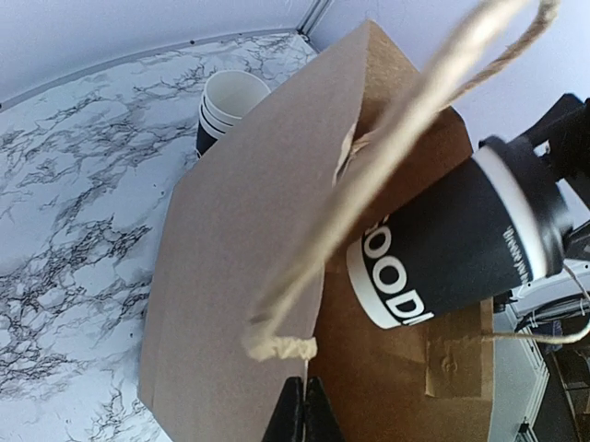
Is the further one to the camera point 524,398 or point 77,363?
point 524,398

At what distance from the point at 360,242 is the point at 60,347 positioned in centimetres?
36.6

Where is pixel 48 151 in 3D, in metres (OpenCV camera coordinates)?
(-0.374, -0.112, 0.348)

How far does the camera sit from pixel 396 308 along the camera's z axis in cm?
16.2

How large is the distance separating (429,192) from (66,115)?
519mm

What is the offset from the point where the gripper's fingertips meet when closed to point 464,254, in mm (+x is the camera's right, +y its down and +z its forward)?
(77, -40, 42)

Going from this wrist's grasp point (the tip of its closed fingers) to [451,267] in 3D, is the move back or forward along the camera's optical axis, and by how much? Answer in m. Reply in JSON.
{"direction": "forward", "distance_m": 0.047}

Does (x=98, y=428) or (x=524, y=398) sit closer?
(x=98, y=428)

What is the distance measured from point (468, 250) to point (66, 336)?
1.354ft

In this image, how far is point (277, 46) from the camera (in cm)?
65.4

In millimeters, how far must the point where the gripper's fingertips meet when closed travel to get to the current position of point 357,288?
87

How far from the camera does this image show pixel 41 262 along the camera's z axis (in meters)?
0.302

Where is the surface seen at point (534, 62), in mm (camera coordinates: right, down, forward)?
(460, -325, 434)

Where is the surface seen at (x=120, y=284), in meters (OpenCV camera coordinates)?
(-0.227, 0.072, 0.343)

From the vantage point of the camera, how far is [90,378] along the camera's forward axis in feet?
0.931

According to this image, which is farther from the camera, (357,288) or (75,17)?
(75,17)

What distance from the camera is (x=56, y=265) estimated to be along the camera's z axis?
311 millimetres

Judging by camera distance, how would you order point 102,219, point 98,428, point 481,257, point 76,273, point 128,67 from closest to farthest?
1. point 481,257
2. point 98,428
3. point 76,273
4. point 102,219
5. point 128,67

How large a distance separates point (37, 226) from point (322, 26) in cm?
81.0

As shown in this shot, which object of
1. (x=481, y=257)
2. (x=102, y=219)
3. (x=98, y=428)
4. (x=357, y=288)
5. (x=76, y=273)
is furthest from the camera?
(x=102, y=219)

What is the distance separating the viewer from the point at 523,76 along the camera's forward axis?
0.467 m

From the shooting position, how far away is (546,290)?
61.1 centimetres

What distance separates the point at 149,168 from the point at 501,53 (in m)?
0.683

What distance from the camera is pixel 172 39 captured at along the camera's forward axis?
52.6 centimetres

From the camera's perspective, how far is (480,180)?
5.08 inches

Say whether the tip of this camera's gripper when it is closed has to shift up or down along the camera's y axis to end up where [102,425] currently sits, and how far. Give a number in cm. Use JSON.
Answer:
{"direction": "down", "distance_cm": 18.4}

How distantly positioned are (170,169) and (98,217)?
0.129 metres
